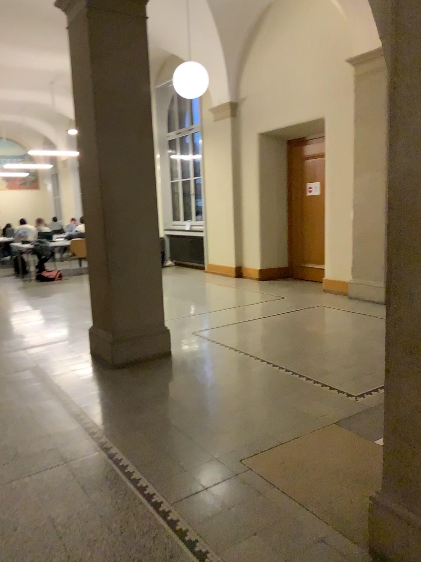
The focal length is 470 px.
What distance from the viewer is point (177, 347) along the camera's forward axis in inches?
188

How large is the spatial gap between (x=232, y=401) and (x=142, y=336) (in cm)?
130

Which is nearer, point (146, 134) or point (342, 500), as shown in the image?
point (342, 500)

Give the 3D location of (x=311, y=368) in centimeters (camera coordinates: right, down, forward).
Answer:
(86, 80, 394)

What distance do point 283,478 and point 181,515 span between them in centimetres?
57

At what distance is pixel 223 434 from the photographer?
2.89 meters

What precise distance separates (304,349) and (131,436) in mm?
2126

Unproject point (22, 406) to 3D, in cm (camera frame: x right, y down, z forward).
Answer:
(-139, 97, 346)

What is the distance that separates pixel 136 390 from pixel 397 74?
9.40 ft

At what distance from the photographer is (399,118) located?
1604 mm

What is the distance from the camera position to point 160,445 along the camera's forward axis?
9.16 feet

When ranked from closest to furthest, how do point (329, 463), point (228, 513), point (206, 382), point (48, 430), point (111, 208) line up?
point (228, 513) → point (329, 463) → point (48, 430) → point (206, 382) → point (111, 208)

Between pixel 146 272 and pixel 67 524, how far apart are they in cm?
251

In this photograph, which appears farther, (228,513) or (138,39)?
(138,39)

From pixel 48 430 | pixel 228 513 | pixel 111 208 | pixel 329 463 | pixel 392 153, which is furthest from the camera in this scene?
pixel 111 208

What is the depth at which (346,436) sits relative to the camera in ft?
9.22

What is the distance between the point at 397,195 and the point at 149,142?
300 cm

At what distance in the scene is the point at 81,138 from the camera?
426 centimetres

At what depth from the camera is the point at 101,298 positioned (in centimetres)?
413

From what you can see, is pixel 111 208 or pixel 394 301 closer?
pixel 394 301

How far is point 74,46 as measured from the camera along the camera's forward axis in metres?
4.10

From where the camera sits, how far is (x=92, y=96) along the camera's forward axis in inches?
158

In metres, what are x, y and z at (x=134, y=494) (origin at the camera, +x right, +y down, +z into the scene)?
(-0.38, 1.09, 2.33)
